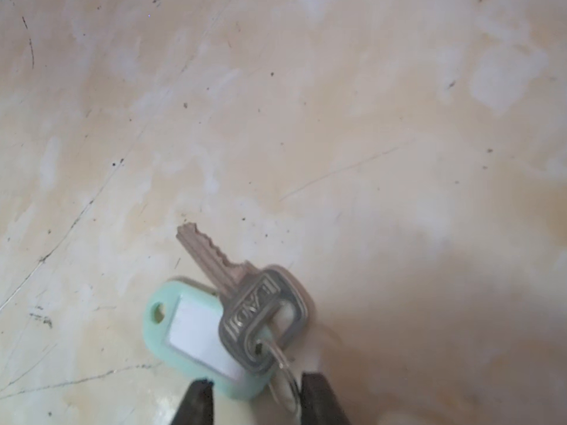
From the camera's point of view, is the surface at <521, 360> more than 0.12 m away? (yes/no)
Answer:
no
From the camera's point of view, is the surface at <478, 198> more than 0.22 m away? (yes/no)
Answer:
no
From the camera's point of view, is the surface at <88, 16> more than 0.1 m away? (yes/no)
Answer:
yes
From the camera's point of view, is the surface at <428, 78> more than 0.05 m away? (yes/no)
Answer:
yes
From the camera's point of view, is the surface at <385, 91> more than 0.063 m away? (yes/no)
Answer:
yes
